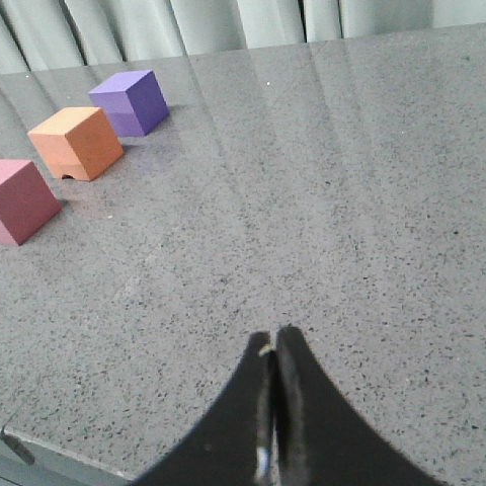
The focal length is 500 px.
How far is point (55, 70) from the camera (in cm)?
93.3
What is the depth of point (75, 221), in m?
0.485
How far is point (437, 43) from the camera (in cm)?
61.5
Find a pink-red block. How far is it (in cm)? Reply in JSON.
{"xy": [6, 198], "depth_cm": 45.6}
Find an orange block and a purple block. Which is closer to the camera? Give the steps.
Orange block: pixel (77, 144), depth ≈ 52.4 cm
Purple block: pixel (131, 102), depth ≈ 58.2 cm
Compare the depths: 52.4 < 58.2
Answer: orange block
